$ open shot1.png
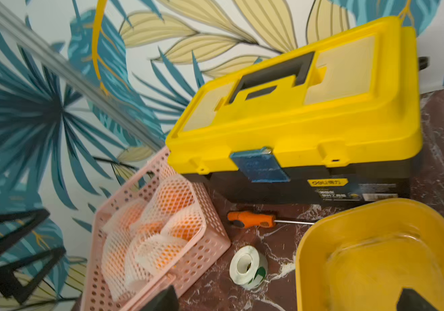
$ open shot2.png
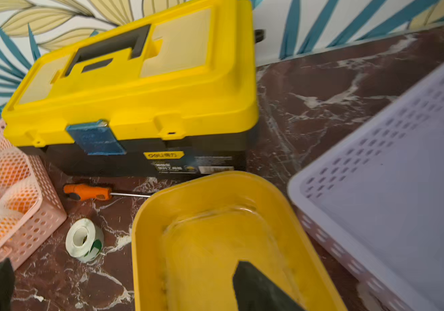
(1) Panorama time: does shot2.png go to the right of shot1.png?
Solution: Yes.
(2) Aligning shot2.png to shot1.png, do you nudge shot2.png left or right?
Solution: Right.
